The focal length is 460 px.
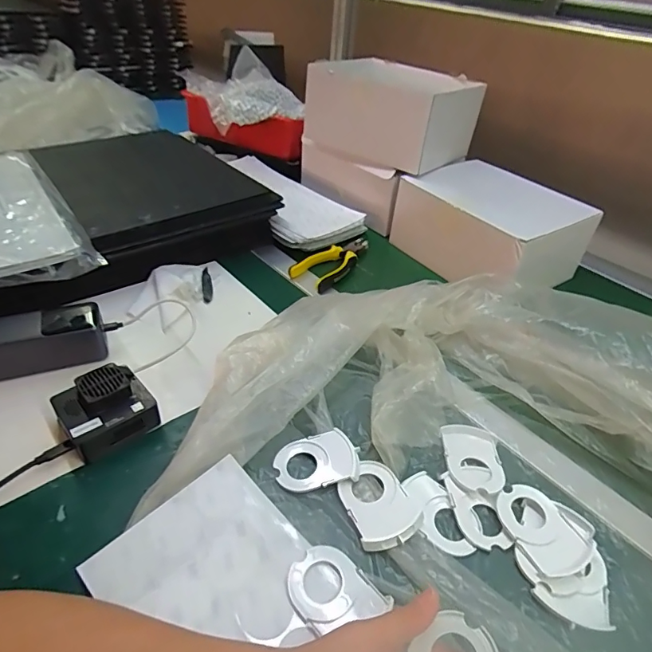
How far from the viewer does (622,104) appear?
1415mm

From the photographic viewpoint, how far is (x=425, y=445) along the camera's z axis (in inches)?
18.08

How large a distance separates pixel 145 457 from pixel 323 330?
0.22 m

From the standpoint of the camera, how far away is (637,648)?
33.8cm

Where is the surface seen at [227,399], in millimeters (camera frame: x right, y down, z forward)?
(-94, 70, 434)

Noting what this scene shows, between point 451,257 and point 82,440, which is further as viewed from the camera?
point 451,257

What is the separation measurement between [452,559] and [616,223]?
1592 mm

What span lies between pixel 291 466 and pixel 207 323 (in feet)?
0.82

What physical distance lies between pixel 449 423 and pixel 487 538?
0.12 metres

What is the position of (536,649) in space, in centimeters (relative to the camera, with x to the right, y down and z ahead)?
(14.9, 23.0, 32.3)

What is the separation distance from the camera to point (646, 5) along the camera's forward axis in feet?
4.42

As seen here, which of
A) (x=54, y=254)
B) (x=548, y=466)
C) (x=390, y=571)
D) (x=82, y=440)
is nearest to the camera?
(x=390, y=571)

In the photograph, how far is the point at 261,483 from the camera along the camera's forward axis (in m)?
0.42

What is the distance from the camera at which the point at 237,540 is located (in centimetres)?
37.1

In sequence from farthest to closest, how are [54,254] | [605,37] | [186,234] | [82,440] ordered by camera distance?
[605,37] > [186,234] > [54,254] > [82,440]

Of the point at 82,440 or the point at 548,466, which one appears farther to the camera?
the point at 548,466

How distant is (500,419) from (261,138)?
2.426 feet

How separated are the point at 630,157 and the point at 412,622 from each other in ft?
5.47

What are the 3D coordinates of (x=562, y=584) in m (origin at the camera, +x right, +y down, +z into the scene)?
(0.188, 0.206, 0.363)

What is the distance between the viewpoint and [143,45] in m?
1.32

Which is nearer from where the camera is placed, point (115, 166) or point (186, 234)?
point (186, 234)

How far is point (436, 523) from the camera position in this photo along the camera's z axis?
1.308ft

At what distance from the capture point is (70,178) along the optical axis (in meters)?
0.70
